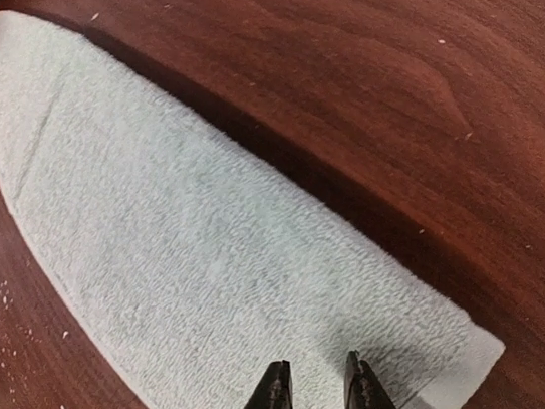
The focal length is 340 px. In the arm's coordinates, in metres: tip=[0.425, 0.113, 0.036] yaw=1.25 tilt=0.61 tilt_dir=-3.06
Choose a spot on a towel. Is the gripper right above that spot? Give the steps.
Towel: pixel (202, 270)
Going straight down, the gripper lands at: (330, 359)
Offset right in the image ~ -0.051 m
Offset up in the image ~ 0.029 m
Image right, in the arm's axes = (cos(yaw), sin(yaw)) = (cos(1.25), sin(1.25)) = (0.315, 0.949)
Image up, in the arm's axes = (-sin(yaw), cos(yaw)) = (-0.949, 0.315)
Move = offset right * image right + offset up * image up = -0.051 * (0.315, 0.949) + 0.029 * (-0.949, 0.315) = (-0.044, -0.039) m
New position = tip + move = (0.425, 0.113) + (-0.044, -0.039) = (0.381, 0.074) m
Distance to move = sqrt((-0.044)**2 + (-0.039)**2) = 0.059 m
Lined up (within 0.02 m)? 0.059 >= 0.02, so no
